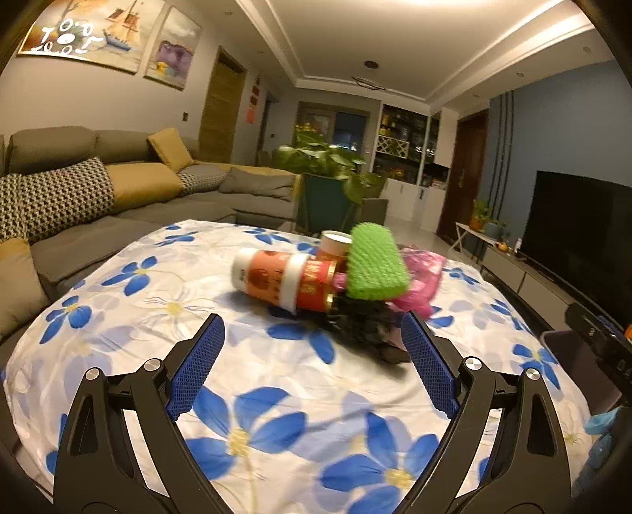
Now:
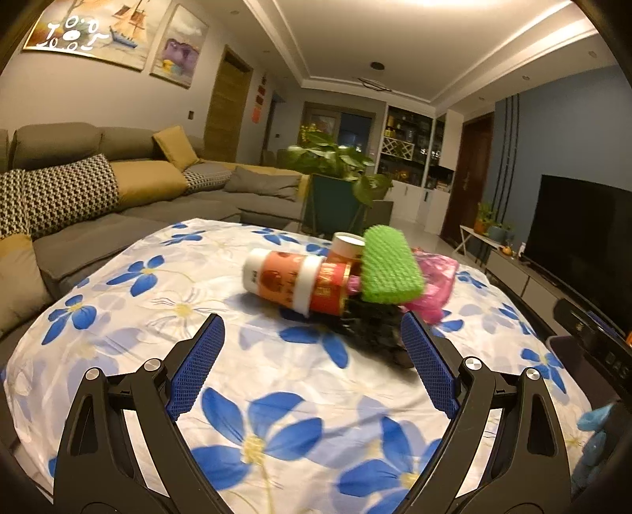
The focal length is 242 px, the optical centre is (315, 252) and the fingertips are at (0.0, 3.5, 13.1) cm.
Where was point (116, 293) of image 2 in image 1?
[110, 293]
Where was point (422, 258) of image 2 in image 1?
[408, 254]
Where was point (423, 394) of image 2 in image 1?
[410, 390]
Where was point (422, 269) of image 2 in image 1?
[408, 265]
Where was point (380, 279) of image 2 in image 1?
[365, 276]
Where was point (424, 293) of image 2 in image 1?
[409, 289]
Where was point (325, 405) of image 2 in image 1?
[310, 400]
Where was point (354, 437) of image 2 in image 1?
[338, 432]
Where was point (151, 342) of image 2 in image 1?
[143, 340]
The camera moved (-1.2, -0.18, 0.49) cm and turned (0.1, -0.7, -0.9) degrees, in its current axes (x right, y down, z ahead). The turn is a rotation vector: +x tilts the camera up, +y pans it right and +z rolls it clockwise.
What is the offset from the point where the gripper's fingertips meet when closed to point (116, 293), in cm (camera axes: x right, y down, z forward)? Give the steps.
Same point in image 1: (110, 293)
Lens distortion: too large to triangulate
Estimated depth ≈ 20.6 cm
Right of the camera ≈ -23.1 cm
Down from the camera ≈ 4.7 cm
Offset = (right, down, depth) - fingertips = (-23.1, 4.7, 20.6) - (0.0, 3.5, 13.1) = (-23.1, 1.2, 7.5) cm
Is that point where the fingertips would close? no
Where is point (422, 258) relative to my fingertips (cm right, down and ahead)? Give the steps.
Same point in image 1: (408, 254)
Lens distortion: too large to triangulate
Estimated depth ≈ 27.7 cm
Right of the camera ≈ 13.2 cm
Down from the camera ≈ 0.7 cm
Offset = (right, down, depth) - fingertips = (13.2, 0.7, 27.7) - (0.0, 3.5, 13.1) = (13.2, -2.8, 14.6) cm
Is that point where the fingertips would close? no
